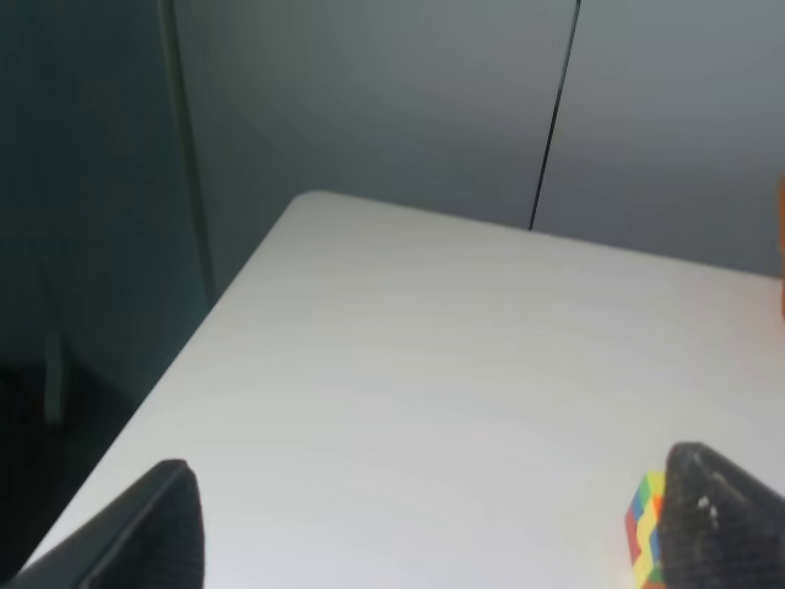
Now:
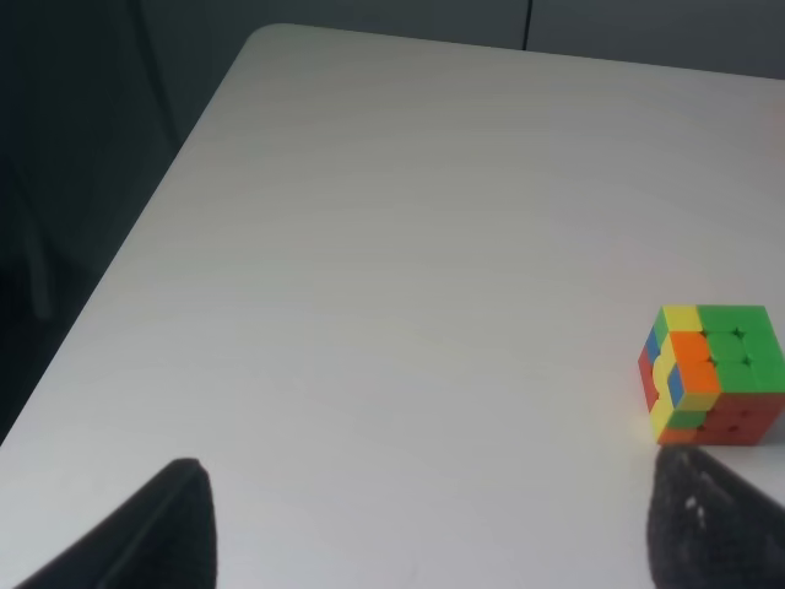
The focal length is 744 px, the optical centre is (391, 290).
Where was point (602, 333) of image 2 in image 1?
[592, 487]
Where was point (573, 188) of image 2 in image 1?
[569, 349]
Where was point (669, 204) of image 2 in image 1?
[655, 371]
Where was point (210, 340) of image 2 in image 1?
[236, 466]
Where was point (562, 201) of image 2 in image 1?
[559, 361]
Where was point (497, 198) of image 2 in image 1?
[501, 352]
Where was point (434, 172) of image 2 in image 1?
[446, 324]
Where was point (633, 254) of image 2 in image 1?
[622, 415]
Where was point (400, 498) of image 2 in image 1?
out of view
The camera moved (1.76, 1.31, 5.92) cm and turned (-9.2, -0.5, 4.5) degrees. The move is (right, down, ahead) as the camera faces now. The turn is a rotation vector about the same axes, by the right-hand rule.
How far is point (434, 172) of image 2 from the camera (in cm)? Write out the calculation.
In image 1: (446, 324)
Lens distortion: small
Without the rotation = (446, 324) rotated by (9.2, 0.5, -4.5) degrees = (451, 200)
Disparity in y = 200 - 172 = 28 px
Pixels from centre = 200 - 290 = -90 px
Depth = (focal length × move down - pixels from centre × move ahead) / disparity = (744 × 1.31 - (-90) × 5.92) / 28 = (974.64 - (-532.8)) / 28 = 1507.44 / 28 = 53.8 cm
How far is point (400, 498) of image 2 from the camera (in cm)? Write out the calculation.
In image 1: out of view, so can't triangulate
Depth ≈ 38.5 cm
